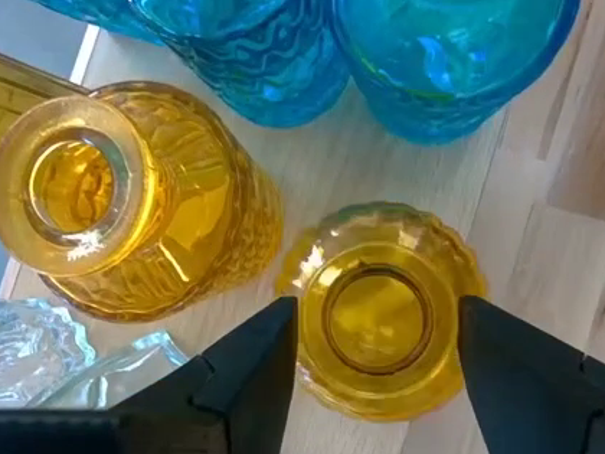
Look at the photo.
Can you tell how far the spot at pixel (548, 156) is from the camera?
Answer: 22.6 cm
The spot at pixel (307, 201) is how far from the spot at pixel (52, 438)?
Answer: 17.5 cm
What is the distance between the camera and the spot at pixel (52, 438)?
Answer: 3.5 cm
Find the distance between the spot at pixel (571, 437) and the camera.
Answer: 6.0 cm
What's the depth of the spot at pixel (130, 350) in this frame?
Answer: 21.6 cm
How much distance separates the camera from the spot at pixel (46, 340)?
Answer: 22.5 cm
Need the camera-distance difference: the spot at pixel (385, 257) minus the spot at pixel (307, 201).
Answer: -10.2 cm
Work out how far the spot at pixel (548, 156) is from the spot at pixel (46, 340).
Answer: 25.8 cm
